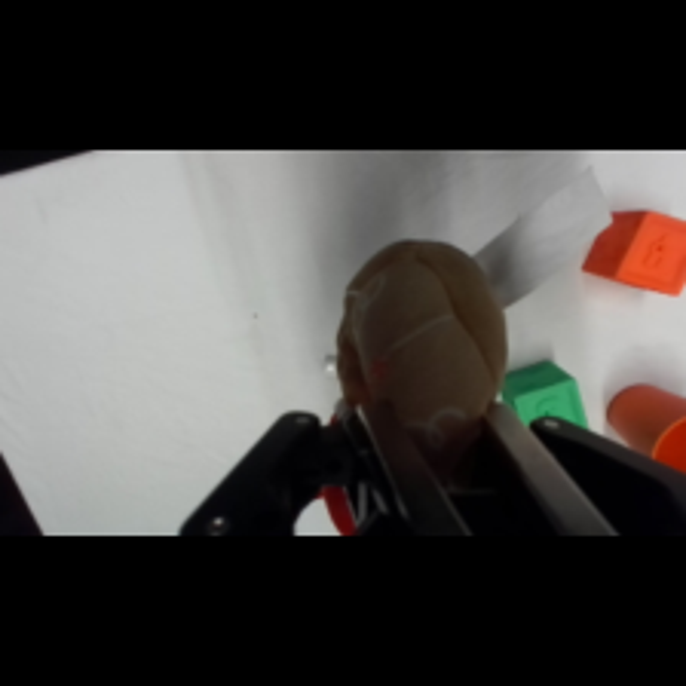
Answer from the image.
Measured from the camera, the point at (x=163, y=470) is 452 mm away.
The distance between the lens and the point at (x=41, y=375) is 425 mm.
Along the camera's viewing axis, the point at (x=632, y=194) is 335 mm out.
